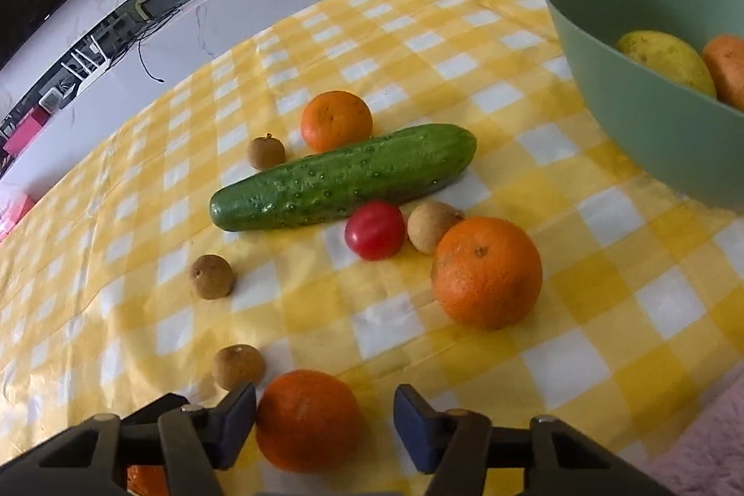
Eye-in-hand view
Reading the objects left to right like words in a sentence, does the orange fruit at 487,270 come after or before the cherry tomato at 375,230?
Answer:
after
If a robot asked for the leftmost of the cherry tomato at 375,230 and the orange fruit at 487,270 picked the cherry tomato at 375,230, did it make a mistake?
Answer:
no
